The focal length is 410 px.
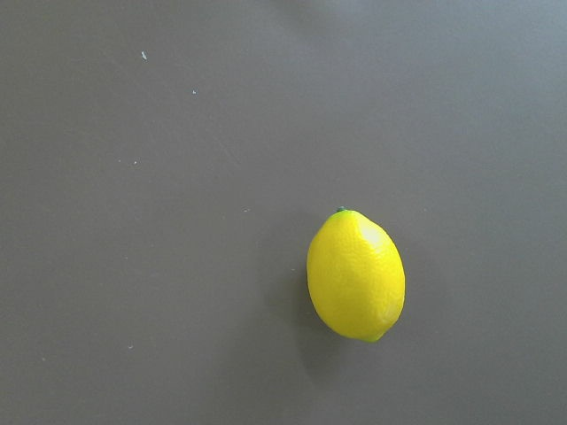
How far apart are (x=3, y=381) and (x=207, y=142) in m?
0.225

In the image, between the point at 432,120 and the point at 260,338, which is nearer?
the point at 260,338

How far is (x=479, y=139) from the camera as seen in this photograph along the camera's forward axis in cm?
36.1

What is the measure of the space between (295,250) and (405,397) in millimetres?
141

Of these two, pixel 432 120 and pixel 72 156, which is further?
pixel 432 120

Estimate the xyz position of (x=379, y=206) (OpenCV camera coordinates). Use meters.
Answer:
(0.079, -0.007, 0.340)

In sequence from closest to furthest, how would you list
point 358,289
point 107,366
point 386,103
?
point 358,289, point 107,366, point 386,103

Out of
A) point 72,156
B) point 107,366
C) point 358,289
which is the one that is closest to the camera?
point 358,289

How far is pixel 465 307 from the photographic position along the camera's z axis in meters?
0.334

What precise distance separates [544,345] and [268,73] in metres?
0.320

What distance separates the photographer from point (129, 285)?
0.306 metres

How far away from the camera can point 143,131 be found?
32.7 cm

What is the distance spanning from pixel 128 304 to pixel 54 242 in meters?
0.072

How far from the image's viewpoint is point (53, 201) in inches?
12.19

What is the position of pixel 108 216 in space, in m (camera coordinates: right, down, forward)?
(-0.133, 0.001, 0.313)

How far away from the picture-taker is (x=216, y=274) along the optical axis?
0.315 meters

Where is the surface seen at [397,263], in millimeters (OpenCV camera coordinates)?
(77, 33, 282)

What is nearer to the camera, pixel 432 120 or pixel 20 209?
pixel 20 209

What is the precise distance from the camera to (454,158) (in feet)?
1.164

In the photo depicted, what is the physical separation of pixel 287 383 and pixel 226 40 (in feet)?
0.924

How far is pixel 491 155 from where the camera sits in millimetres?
359

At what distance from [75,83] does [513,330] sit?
0.405m

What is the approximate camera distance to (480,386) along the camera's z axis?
32.4 centimetres
